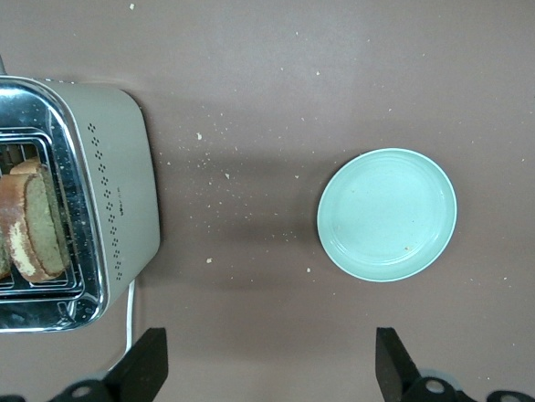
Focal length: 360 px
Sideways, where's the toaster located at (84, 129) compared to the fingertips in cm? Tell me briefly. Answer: Best guess: 18.5 centimeters left.
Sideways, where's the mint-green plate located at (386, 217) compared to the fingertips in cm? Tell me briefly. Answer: Best guess: 14.4 centimeters right.
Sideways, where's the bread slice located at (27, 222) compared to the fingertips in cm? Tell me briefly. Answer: Best guess: 20.6 centimeters left.
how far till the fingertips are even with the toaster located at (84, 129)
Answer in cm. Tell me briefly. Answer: Something like 17.1 centimeters.
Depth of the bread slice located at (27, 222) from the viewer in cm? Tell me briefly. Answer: The depth is 28.4 centimeters.
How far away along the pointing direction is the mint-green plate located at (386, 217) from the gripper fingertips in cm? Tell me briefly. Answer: About 35.6 centimeters along the axis.
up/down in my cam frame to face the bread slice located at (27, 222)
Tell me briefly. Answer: Up, toward the bread slice located at (27, 222).
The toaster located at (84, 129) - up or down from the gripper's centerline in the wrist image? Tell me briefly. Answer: Go up.
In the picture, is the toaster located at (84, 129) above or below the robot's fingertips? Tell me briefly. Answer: The toaster located at (84, 129) appears above the robot's fingertips in the picture.
